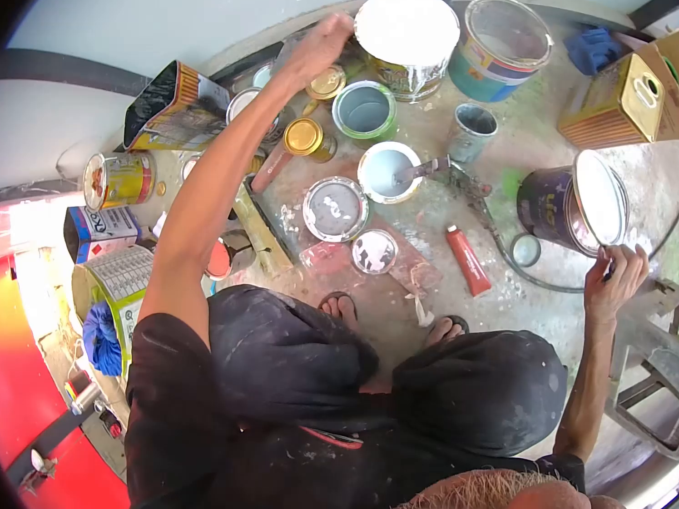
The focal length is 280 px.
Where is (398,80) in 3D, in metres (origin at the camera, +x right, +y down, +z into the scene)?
(0.091, -0.300, 0.405)

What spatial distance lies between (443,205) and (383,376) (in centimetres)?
46.1

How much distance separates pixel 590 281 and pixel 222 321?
0.48 m

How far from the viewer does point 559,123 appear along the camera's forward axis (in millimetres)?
441

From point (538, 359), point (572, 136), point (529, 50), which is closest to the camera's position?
point (538, 359)

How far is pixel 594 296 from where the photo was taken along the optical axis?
271 mm

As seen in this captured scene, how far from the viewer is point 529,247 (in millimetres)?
527

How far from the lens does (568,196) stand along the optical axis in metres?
0.32

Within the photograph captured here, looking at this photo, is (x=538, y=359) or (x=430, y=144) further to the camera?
(x=430, y=144)

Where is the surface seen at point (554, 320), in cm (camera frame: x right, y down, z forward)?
(54.5, 17.0, 54.6)

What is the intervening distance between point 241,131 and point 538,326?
74.7 cm

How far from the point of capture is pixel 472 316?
590 millimetres

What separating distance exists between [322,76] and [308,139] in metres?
0.12

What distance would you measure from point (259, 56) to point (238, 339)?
1.775 ft

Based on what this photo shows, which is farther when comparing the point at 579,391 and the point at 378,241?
the point at 378,241

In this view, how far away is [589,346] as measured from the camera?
29.1cm

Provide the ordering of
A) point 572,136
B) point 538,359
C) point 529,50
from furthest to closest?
1. point 572,136
2. point 529,50
3. point 538,359

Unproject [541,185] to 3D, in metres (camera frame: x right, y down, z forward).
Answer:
(0.364, -0.131, 0.403)

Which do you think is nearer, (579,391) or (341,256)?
(579,391)

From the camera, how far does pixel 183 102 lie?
397mm

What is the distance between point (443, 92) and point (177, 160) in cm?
70.4

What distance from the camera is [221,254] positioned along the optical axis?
0.56 meters

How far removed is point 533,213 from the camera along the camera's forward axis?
1.467ft
